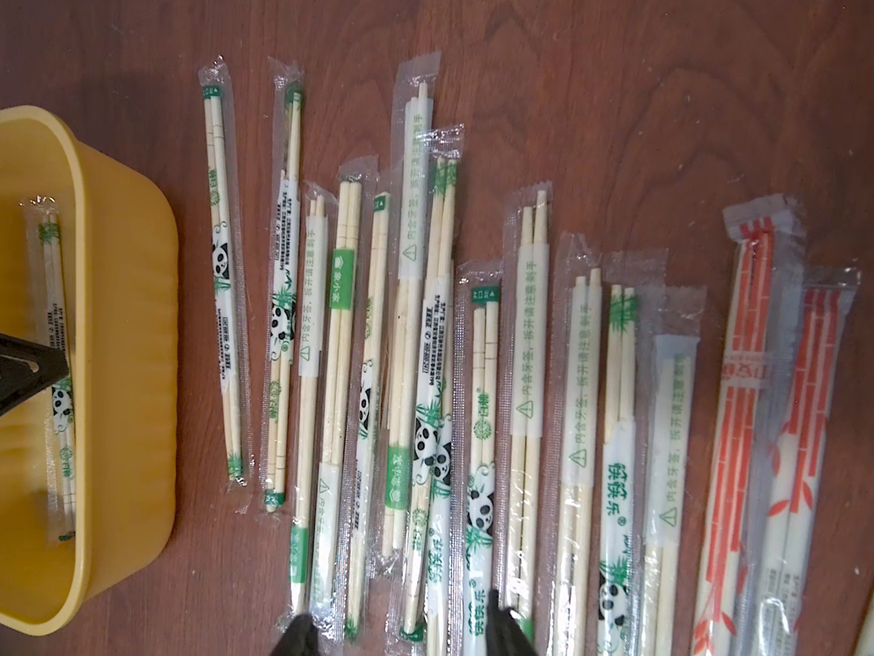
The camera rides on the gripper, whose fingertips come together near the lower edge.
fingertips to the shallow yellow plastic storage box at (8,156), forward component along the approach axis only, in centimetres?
21.4 centimetres
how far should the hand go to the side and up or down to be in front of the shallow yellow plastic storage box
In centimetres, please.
22.7 centimetres left, 8.5 centimetres up
